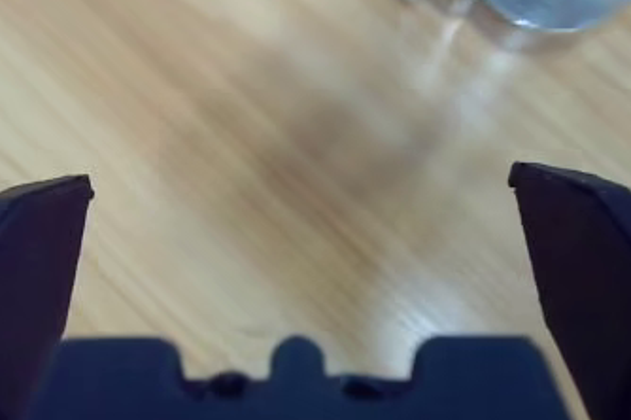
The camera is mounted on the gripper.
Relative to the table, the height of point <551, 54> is 0 cm.
